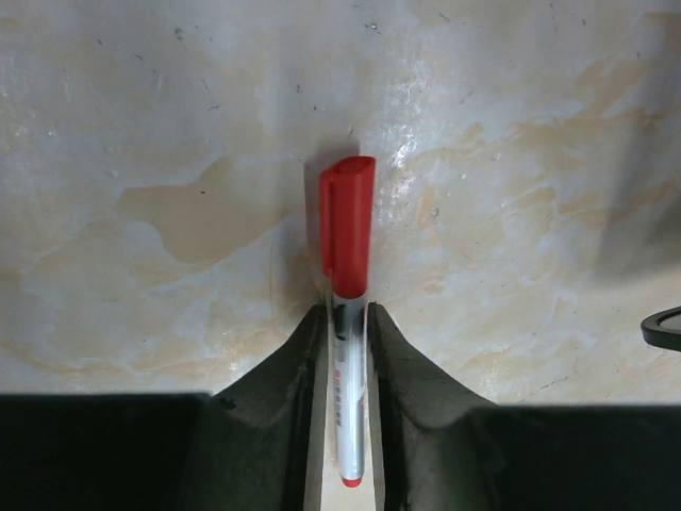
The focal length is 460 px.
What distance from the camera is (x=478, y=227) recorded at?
15.0 cm

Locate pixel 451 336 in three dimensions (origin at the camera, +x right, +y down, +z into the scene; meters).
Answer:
(0.042, 0.031, 0.173)

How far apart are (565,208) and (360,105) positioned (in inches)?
3.23

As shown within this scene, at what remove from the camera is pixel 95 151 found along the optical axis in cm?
11.1

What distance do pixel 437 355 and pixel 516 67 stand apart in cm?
10.4

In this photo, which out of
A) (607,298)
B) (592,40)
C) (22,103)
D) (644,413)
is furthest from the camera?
(607,298)

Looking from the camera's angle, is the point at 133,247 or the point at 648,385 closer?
the point at 133,247

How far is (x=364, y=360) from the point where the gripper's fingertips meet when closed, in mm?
19

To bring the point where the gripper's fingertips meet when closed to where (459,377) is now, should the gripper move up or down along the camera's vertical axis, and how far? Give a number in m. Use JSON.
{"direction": "down", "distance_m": 0.030}

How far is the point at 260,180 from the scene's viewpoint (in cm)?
12.5

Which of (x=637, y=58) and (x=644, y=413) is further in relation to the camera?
(x=637, y=58)

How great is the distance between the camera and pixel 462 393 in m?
0.087

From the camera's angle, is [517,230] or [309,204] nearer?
[309,204]

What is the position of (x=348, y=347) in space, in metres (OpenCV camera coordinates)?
(0.003, 0.030, 0.152)

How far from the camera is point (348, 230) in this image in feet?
0.418

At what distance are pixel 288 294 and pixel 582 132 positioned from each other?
0.105m

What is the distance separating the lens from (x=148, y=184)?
118mm

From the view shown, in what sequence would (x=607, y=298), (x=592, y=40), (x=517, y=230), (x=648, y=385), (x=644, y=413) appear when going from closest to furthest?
(x=644, y=413), (x=592, y=40), (x=517, y=230), (x=607, y=298), (x=648, y=385)

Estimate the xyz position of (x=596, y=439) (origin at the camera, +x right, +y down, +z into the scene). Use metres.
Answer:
(0.018, 0.013, 0.032)

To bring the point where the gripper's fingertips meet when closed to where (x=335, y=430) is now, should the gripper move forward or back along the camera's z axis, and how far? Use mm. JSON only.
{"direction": "forward", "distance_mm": 28}

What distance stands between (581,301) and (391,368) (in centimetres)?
11.7

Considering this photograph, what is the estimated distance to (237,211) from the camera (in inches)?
5.04

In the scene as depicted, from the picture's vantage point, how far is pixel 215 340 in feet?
0.487

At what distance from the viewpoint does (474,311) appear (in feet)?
0.554

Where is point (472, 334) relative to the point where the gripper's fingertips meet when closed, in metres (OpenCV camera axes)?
(0.049, 0.011, 0.026)

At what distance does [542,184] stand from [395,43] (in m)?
0.068

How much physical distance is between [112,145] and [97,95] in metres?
0.012
